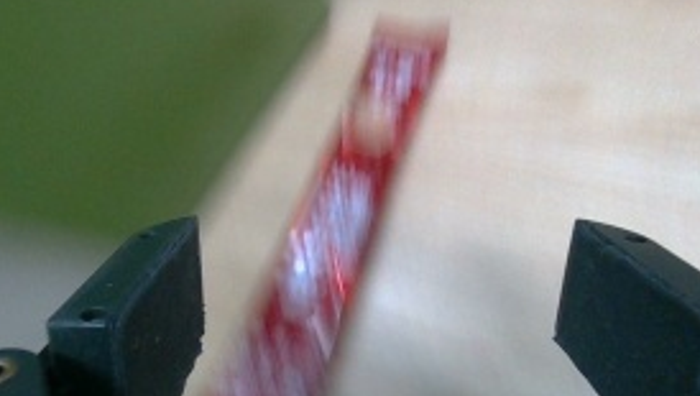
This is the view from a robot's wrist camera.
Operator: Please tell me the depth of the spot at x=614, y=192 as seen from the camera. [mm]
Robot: 159
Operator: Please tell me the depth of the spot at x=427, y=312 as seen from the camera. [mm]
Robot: 144
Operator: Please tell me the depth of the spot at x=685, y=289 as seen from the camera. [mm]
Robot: 73
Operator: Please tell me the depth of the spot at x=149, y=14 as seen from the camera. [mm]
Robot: 130
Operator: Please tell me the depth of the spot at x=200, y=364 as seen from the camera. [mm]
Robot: 142
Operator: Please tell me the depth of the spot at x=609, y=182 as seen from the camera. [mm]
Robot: 161
